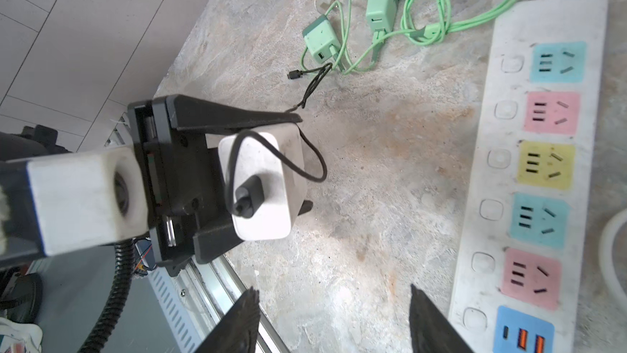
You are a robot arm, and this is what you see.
[INFO] horizontal and vertical end effector correction for the white charger: left by 2.8 cm, up by 0.7 cm
[INFO] the power strip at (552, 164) alignment move from the tool axis: right by 17.8 cm, up by 0.2 cm
[INFO] the power strip along-axis distance ahead of gripper: 10.9 cm
